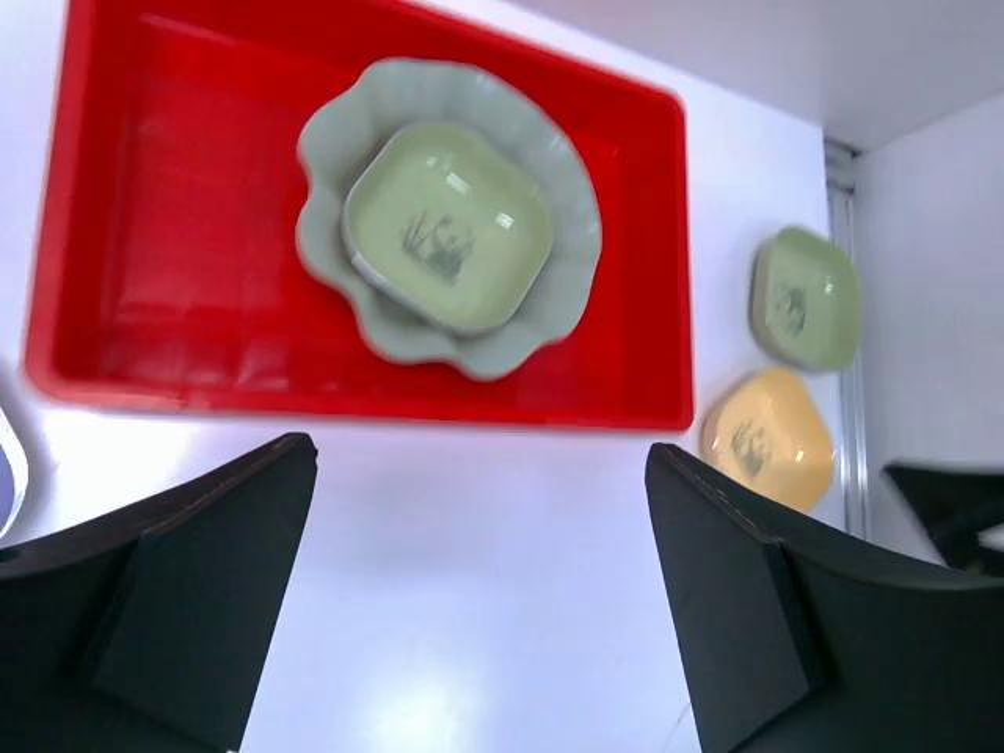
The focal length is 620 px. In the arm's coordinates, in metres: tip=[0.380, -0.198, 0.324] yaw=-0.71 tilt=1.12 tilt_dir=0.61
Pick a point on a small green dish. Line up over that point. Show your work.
Small green dish: at (449, 229)
Where the gripper would land: (286, 474)
Gap right in the image ~ 0.100 m
Gap up in the image ~ 0.184 m
Image right, in the arm's axes = (cos(yaw), sin(yaw)) = (cos(-0.71), sin(-0.71)) = (0.758, -0.652)
Image up, in the arm's axes = (-sin(yaw), cos(yaw)) = (0.652, 0.758)
Move = gap right * image right + gap up * image up = 0.100 * (0.758, -0.652) + 0.184 * (0.652, 0.758) = (0.196, 0.074) m
Goal = tip + move = (0.380, -0.198) + (0.196, 0.074) = (0.576, -0.124) m
Length of the move = sqrt(0.196**2 + 0.074**2) = 0.210 m
Already lined up (within 0.02 m)? 0.210 >= 0.02, so no
